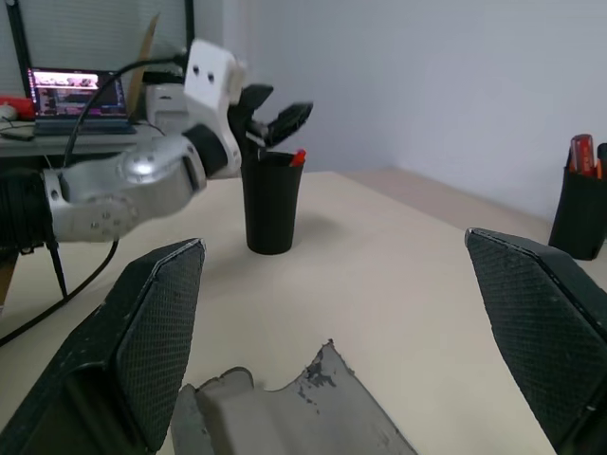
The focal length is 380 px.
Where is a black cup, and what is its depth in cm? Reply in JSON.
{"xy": [277, 213], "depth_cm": 46.0}
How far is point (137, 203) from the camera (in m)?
0.316
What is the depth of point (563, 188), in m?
0.542
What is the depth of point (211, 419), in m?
0.233
